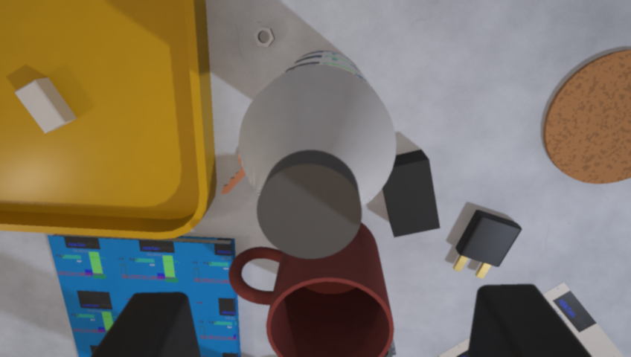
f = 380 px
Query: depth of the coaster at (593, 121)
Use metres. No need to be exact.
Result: 0.29 m
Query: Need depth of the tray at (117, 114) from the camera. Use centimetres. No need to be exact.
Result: 30 cm
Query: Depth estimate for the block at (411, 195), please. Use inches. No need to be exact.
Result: 12 in
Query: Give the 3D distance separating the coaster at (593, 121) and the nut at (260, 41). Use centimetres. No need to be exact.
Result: 26 cm
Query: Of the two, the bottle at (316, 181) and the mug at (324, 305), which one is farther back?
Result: the mug
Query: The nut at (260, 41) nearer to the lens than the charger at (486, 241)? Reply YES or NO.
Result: YES
